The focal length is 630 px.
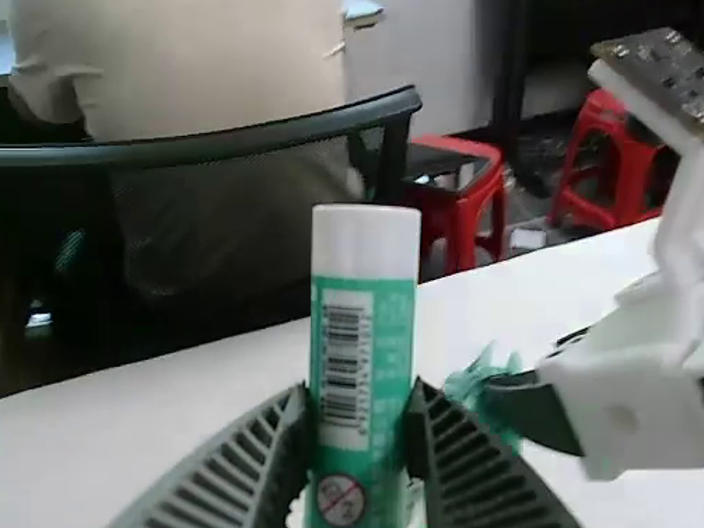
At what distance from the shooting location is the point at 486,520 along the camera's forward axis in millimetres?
91

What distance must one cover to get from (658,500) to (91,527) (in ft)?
1.318

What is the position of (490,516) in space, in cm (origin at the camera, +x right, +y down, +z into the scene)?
(2.0, 3.7, 9.2)

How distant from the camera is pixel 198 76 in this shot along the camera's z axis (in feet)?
2.309

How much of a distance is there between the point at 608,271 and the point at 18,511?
21.80 inches

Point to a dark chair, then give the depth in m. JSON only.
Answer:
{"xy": [188, 151], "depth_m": 0.592}

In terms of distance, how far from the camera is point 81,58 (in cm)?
69.6

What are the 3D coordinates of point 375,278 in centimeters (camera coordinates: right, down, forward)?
(0.5, 0.3, 12.1)

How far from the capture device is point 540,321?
56.9cm

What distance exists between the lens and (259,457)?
10.6cm

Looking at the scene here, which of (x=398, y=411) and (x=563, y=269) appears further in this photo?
(x=563, y=269)

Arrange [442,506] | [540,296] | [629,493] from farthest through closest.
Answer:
[540,296], [629,493], [442,506]

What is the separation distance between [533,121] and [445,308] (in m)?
1.917

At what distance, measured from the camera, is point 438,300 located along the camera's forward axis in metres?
0.616

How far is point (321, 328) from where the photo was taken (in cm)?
12.5

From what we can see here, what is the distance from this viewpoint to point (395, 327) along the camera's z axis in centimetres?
12.4

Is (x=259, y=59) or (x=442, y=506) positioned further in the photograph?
(x=259, y=59)

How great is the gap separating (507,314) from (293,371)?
0.205 metres
